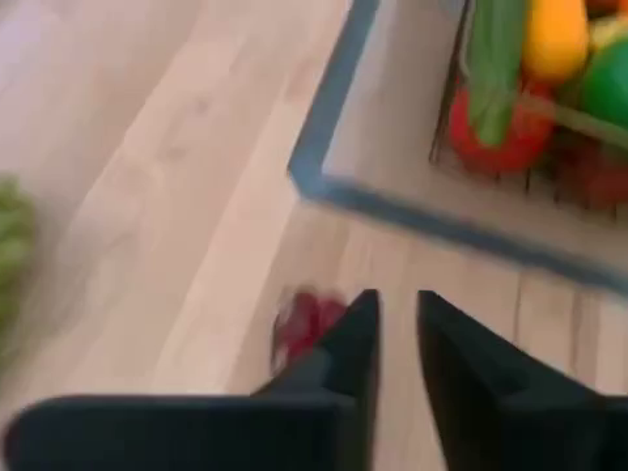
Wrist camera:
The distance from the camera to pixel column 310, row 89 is 37.3 centimeters.
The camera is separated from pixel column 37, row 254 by 29.9 centimeters.
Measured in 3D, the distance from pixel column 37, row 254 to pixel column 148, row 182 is 8.5 centimeters.
